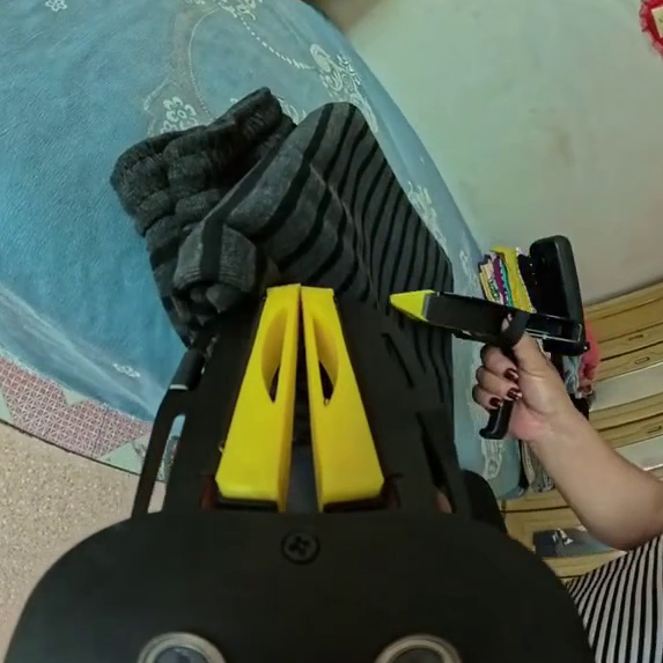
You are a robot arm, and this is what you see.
Between the spot at (501, 65) and the spot at (216, 24), the nearer to the camera turns out to be the spot at (216, 24).
When the spot at (485, 113) and the spot at (340, 27) are compared by camera distance, the farther is the spot at (485, 113).
Of the two, the spot at (234, 27) and the spot at (370, 49), the farther is the spot at (370, 49).
